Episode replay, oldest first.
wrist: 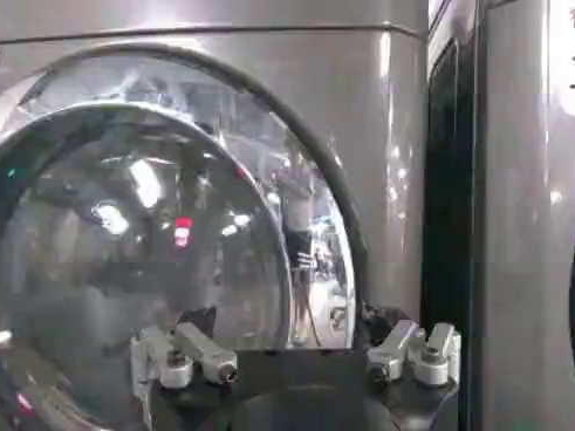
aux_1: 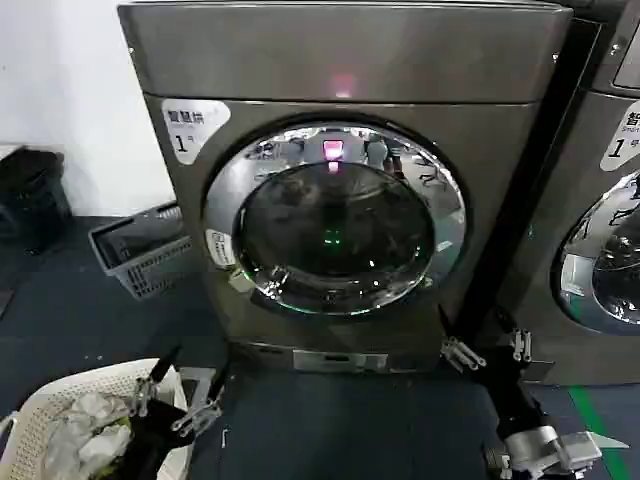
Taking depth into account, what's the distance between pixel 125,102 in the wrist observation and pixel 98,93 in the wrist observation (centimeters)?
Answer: 3.7 cm.
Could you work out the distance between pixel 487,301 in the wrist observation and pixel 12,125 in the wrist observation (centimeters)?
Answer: 62.3 cm.
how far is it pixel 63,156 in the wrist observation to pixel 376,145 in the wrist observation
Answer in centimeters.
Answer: 41.0 cm.
